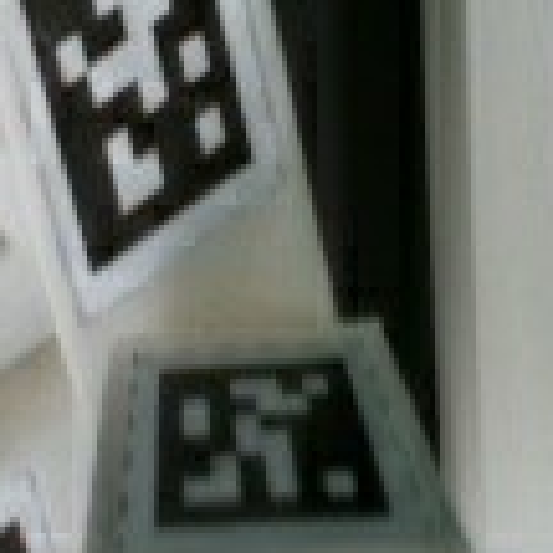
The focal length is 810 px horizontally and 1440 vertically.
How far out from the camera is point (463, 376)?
18.5 cm

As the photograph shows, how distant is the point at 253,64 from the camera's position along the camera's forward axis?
3.39 inches

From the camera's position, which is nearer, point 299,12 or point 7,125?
point 7,125

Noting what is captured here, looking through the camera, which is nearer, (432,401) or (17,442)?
(17,442)

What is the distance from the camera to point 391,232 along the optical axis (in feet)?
0.658

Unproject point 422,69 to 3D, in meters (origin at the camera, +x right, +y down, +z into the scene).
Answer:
(0.034, -0.027, 0.192)

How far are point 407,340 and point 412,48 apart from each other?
0.042 metres

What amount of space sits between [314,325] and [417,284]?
0.115 metres

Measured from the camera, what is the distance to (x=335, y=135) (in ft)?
0.636

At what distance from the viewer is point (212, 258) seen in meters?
0.090

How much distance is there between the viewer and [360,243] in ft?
0.655

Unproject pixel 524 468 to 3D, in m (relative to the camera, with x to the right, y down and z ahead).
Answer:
(0.053, 0.023, 0.181)

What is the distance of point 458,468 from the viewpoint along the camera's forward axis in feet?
0.645

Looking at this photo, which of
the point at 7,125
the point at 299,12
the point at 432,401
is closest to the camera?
the point at 7,125

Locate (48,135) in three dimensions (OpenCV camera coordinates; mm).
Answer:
(-24, -8, 85)

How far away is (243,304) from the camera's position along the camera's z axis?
0.299 feet

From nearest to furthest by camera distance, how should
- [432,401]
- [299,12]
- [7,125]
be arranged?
[7,125] → [299,12] → [432,401]

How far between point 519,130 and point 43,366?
10.6 centimetres

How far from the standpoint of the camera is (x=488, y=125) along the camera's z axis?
0.165 metres

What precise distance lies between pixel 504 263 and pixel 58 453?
108mm

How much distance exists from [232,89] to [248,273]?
1.2 centimetres

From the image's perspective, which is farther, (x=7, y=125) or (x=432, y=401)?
(x=432, y=401)
